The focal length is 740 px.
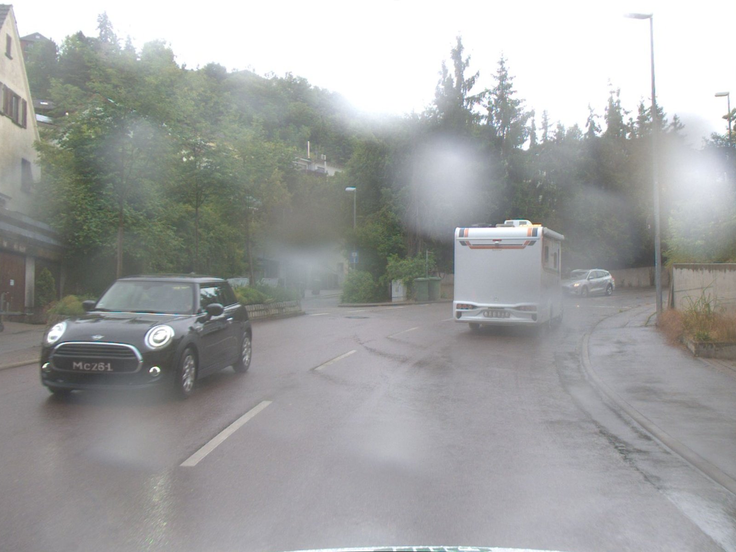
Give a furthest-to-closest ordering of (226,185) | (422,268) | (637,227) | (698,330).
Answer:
1. (637,227)
2. (422,268)
3. (226,185)
4. (698,330)

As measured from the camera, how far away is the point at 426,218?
125 feet

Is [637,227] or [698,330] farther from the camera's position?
[637,227]

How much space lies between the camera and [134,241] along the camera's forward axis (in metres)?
33.0

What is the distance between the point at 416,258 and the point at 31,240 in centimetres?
1716

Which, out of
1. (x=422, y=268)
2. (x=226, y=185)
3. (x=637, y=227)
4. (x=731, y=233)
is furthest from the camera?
(x=637, y=227)

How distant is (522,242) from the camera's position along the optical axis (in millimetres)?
17417

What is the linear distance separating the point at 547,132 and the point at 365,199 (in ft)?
53.1

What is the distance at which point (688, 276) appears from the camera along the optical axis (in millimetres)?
17993

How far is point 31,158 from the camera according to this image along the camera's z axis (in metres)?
37.9

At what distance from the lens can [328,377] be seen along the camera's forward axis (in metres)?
11.0

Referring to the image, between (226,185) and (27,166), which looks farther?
(27,166)

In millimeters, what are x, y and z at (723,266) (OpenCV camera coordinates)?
(7683, -191, 15790)

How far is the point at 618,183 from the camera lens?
49.5 metres

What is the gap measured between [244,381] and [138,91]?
26.4 ft

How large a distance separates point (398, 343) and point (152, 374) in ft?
26.9

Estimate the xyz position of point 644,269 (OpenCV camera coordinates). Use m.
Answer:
(19.70, -0.45, 52.27)

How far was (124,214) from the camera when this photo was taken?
3329 centimetres

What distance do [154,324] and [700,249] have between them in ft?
51.5

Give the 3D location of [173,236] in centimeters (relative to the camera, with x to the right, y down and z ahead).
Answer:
(-1033, -202, 3983)

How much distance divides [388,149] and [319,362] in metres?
49.7

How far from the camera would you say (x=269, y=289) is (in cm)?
2351

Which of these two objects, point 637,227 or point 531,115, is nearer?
point 531,115
